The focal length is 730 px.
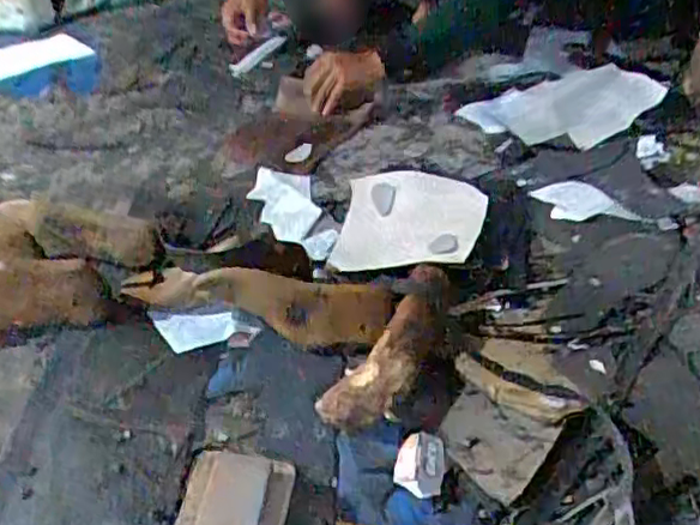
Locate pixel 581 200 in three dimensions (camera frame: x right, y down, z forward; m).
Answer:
(0.318, -0.085, 1.017)

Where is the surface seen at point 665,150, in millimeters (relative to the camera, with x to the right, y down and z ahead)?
(465, -165, 1098)

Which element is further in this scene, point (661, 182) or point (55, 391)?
point (661, 182)

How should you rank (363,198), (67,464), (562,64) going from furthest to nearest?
(562,64)
(363,198)
(67,464)

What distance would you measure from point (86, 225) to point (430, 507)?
604 millimetres

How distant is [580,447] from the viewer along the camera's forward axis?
686 mm

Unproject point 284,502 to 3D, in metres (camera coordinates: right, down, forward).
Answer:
(-0.056, 0.205, 0.617)

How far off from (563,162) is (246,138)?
0.72 metres

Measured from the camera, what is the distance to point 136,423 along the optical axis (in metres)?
0.74

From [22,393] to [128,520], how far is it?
0.808 ft

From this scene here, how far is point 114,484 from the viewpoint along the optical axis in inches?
26.51

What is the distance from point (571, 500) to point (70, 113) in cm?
122.0

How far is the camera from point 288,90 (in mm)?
1356

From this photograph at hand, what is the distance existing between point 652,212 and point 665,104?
0.26m

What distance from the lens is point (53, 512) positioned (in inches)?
25.60

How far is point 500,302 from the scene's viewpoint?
34.82 inches

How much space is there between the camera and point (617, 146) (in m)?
1.10

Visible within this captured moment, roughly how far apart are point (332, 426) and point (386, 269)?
24.5 centimetres

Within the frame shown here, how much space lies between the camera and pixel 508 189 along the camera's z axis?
1052 millimetres

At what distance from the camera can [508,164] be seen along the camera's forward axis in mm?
1107

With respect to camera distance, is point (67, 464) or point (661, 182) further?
point (661, 182)

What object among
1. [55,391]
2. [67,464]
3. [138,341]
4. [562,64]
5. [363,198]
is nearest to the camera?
[67,464]

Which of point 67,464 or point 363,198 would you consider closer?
point 67,464
